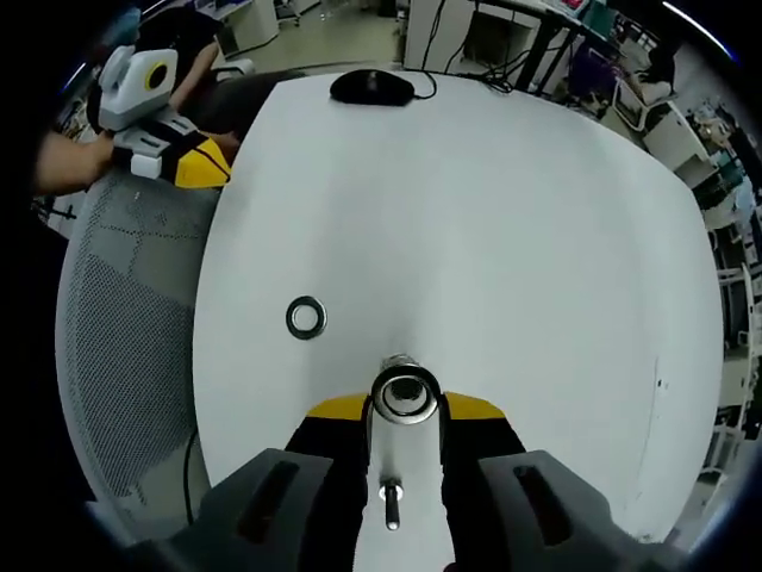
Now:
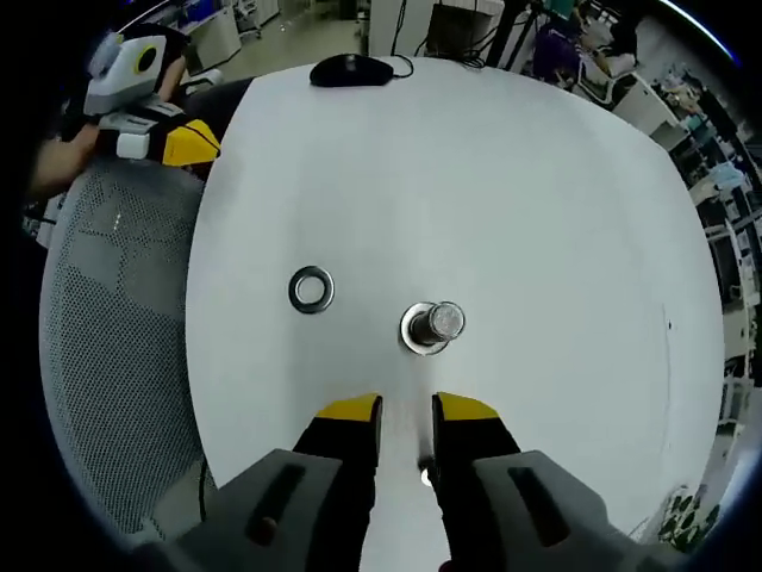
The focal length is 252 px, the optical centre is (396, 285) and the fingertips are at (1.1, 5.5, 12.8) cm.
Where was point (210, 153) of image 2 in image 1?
[220, 178]
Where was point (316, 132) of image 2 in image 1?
[329, 155]
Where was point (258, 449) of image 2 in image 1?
[254, 441]
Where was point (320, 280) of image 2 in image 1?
[314, 309]
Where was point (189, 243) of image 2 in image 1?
[203, 250]
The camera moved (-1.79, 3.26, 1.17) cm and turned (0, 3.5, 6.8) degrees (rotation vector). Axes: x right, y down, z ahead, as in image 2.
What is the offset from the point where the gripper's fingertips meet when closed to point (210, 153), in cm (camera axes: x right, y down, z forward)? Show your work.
Match in image 1: (220, 178)
Lens distortion: too large to triangulate
Estimated depth: about 13.9 cm
Right of the camera: about -14.9 cm
Down from the camera: about -10.5 cm
Offset = (right, down, depth) - fingertips = (-14.9, -10.5, 13.9) - (1.1, 5.5, 12.8) = (-16.0, -16.0, 1.1) cm
Between the fingers? no
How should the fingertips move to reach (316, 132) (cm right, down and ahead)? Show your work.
Match in image 1: (329, 155)
Lens distortion: too large to triangulate
Estimated depth: about 22.7 cm
Right of the camera: about -8.7 cm
Down from the camera: about -16.5 cm
Offset = (right, down, depth) - fingertips = (-8.7, -16.5, 22.7) - (1.1, 5.5, 12.8) = (-9.8, -22.0, 9.9) cm
Between the fingers? no
